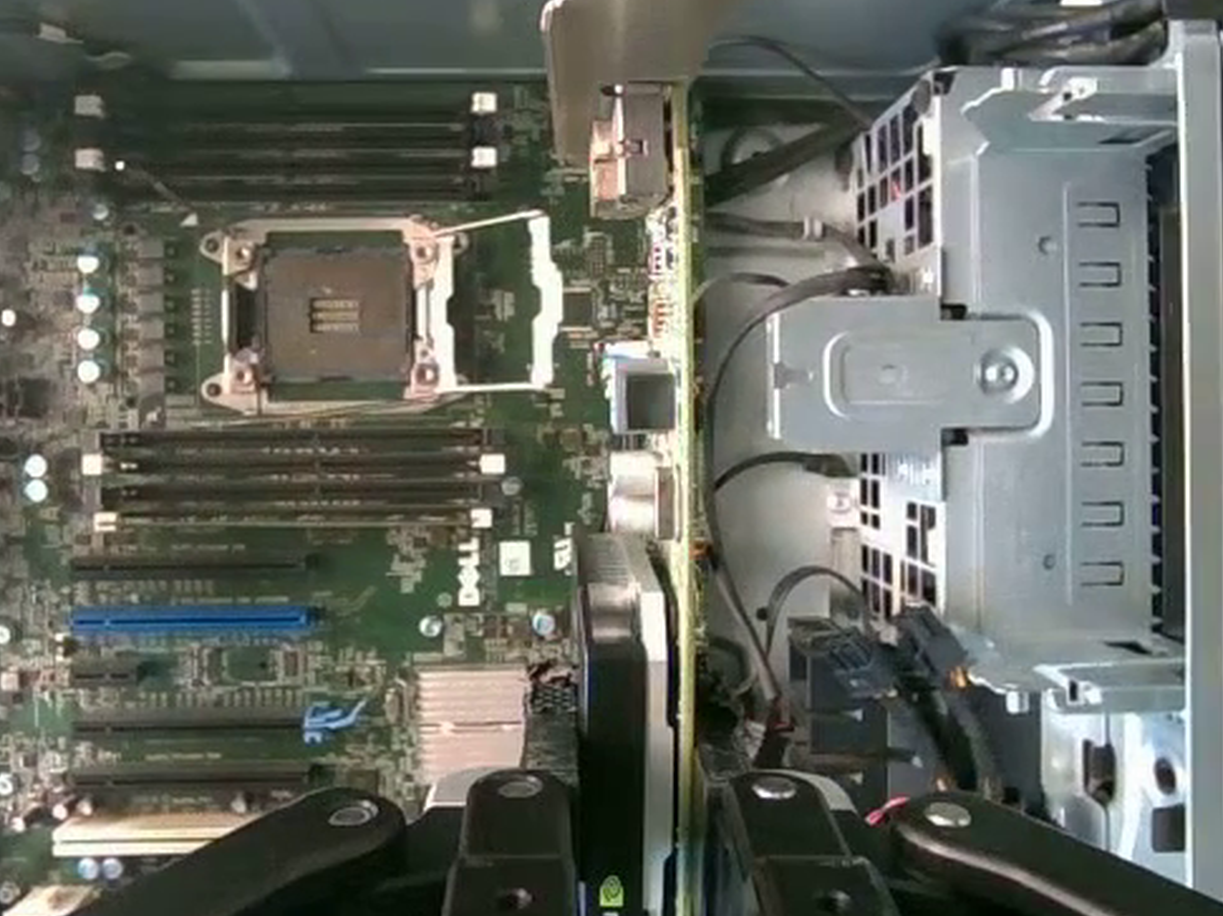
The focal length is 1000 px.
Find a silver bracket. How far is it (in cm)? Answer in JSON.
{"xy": [871, 377], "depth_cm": 31.0}
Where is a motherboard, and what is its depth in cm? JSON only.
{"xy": [316, 364], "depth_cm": 38.2}
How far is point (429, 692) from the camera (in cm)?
38.3
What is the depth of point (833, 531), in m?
0.41
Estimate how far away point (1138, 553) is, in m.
0.31
